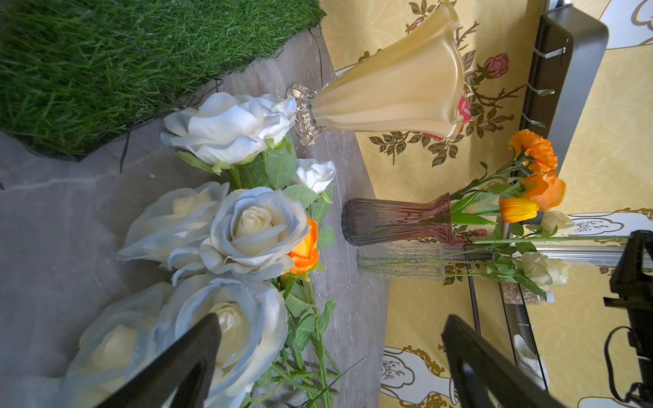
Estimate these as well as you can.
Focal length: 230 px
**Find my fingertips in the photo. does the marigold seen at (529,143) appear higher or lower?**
higher

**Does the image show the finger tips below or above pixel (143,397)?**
above

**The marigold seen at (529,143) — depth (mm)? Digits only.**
345

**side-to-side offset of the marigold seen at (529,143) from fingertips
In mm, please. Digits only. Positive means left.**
-306

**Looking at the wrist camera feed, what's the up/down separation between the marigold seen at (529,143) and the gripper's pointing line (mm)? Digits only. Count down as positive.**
-1

